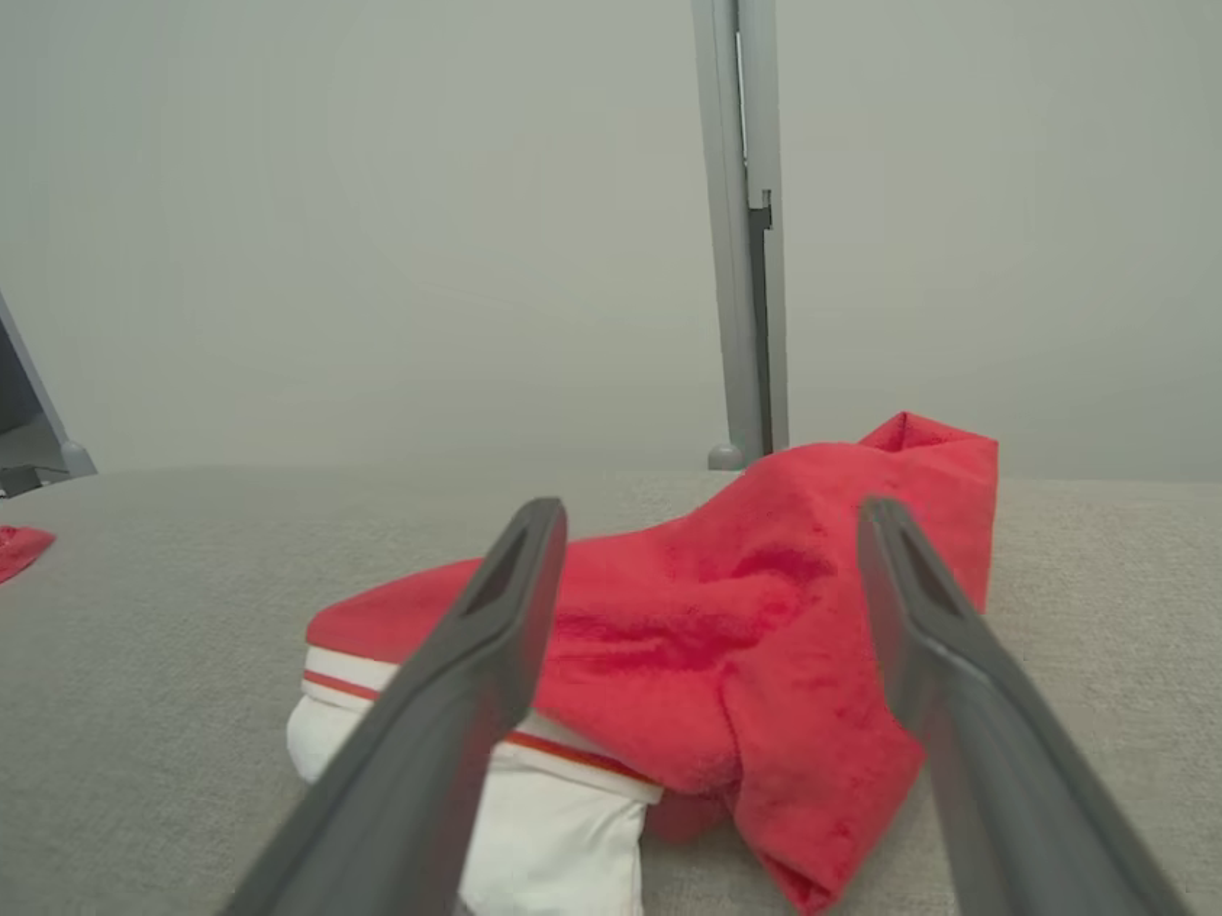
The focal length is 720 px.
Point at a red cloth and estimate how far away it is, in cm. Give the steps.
Pixel: (708, 660)
Edge pixels: (674, 833), (827, 443)
Span in the image = √((827 − 674)² + (833 − 443)²) = 419 px
Real span ≈ 12.5 cm
Distance = focal length × real span / span in the image = 720 × 12.5 / 419 = 21.5 cm
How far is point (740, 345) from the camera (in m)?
0.744
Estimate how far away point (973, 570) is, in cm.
23.0
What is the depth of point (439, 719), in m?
0.069
